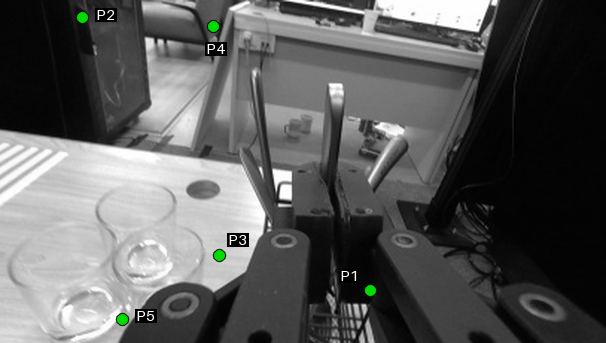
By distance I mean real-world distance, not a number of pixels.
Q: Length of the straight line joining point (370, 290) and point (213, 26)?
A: 3.638 meters
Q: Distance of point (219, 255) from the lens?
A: 0.391 meters
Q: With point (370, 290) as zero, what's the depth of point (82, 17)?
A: 1.193 meters
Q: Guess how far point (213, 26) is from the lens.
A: 3.259 meters
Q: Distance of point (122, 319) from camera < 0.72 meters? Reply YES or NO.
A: YES
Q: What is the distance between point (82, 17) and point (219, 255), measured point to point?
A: 1.386 meters
